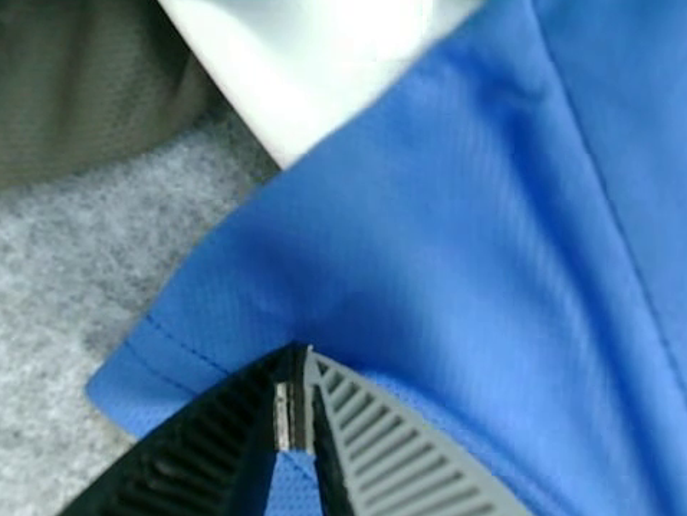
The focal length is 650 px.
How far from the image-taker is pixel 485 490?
3.50 inches

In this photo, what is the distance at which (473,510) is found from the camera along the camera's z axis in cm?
8.6

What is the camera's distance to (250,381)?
4.51 inches

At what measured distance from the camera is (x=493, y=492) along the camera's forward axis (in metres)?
0.09

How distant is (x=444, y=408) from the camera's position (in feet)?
0.43

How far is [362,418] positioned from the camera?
0.10 m

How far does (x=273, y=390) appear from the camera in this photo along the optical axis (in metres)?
0.11

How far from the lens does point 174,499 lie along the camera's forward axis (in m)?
0.09

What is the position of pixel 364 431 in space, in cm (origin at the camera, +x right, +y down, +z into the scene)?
(0.3, 2.7, 10.1)

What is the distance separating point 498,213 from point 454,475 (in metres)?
0.05

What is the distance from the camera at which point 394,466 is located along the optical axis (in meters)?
0.09

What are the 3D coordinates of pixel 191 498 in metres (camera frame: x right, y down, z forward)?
(-0.021, 0.033, 0.089)

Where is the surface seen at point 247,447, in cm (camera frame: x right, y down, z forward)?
(-1.5, 2.9, 9.9)
